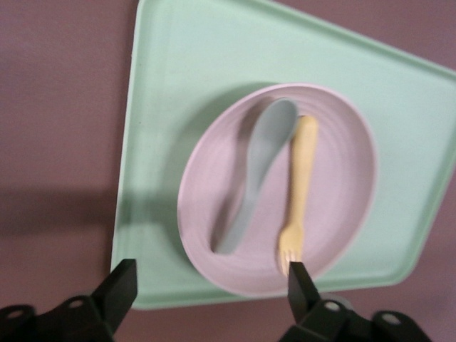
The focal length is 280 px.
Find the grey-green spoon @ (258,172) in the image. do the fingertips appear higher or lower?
lower
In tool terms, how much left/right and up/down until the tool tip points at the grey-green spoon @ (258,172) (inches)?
1.3 inches right and 2.3 inches up
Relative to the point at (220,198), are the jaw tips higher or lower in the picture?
lower
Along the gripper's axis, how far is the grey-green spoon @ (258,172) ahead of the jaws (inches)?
2.6 inches
